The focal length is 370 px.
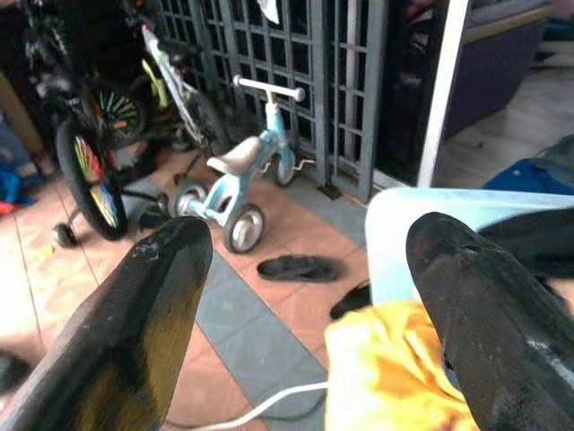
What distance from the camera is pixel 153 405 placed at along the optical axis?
0.066m

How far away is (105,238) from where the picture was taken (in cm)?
112.2

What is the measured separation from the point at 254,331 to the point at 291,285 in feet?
0.549

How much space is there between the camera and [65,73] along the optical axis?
44.13 inches

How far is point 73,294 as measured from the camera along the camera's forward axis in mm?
1062

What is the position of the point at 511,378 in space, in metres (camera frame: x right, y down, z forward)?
(0.037, 0.027, 0.061)

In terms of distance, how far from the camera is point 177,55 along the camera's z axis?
4.162ft

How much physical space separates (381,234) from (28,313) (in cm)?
108.0

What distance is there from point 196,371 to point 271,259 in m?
0.381

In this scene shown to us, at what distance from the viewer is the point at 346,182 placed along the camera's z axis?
126.8cm

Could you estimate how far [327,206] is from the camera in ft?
4.190

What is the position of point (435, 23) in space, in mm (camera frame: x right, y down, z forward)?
(375, -490, 932)

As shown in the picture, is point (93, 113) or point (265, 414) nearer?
point (265, 414)

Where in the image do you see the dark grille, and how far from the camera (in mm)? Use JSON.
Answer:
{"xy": [295, 80], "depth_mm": 1201}

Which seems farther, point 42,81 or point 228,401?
point 42,81

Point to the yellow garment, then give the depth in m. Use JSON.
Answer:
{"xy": [395, 377], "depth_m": 0.238}

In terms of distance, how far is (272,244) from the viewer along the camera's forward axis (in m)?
1.182

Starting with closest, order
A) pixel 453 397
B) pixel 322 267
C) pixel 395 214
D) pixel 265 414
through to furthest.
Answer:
pixel 453 397
pixel 395 214
pixel 265 414
pixel 322 267

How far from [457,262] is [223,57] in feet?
5.129
